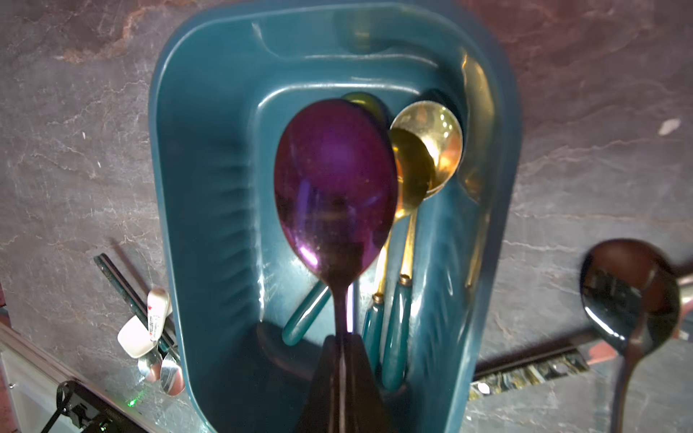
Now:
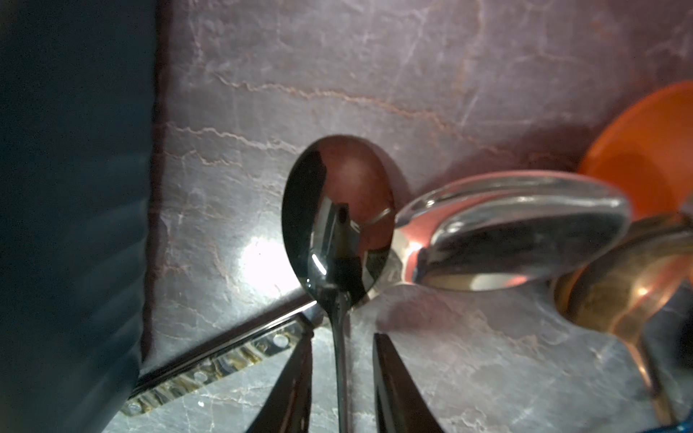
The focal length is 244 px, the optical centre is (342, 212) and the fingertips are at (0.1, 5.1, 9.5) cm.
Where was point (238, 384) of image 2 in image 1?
[503, 404]
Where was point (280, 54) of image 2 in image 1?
[561, 197]
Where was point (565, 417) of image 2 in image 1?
out of view
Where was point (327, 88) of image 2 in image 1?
[597, 213]
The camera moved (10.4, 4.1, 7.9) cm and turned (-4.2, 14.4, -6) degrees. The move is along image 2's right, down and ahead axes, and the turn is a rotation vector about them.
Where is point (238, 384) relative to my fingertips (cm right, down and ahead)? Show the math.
Match in image 1: (503, 404)
Lens distortion: small
Corrected for the turn = (503, 404) rotated by (4.2, -14.4, 6) degrees = (405, 369)
Shift in x = 405 - 238 = 167 px
Pixels from centre = 405 - 342 = 63 px
Depth = (focal length · move right - pixels from centre · move ahead) / shift = (244 · 10.4 - 63 · 7.9) / 167 = (2537.6 - 497.7) / 167 = 2039.9 / 167 = 12.2 cm
Right of the camera ≈ -5.2 cm
Down from the camera ≈ 8.0 cm
Offset = (right, down, depth) - fingertips = (-5.2, 8.0, 12.2) - (0.1, 5.1, 9.5) = (-5.3, 2.9, 2.7) cm
If I closed now, would that point be between the fingertips? no
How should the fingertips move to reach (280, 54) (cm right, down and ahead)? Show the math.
Match in image 1: (561, 197)
Lens distortion: small
Corrected for the turn = (561, 197) rotated by (4.2, -14.4, 6) degrees = (471, 199)
Shift in x = 471 - 280 = 191 px
Pixels from centre = 471 - 342 = 129 px
Depth = (focal length · move right - pixels from centre · move ahead) / shift = (244 · 10.4 - 129 · 7.9) / 191 = (2537.6 - 1019.1) / 191 = 1518.5 / 191 = 8.0 cm
Right of the camera ≈ -2.0 cm
Down from the camera ≈ -4.8 cm
Offset = (right, down, depth) - fingertips = (-2.0, -4.8, 8.0) - (0.1, 5.1, 9.5) = (-2.1, -9.9, -1.5) cm
If I closed now, would that point be between the fingertips? no
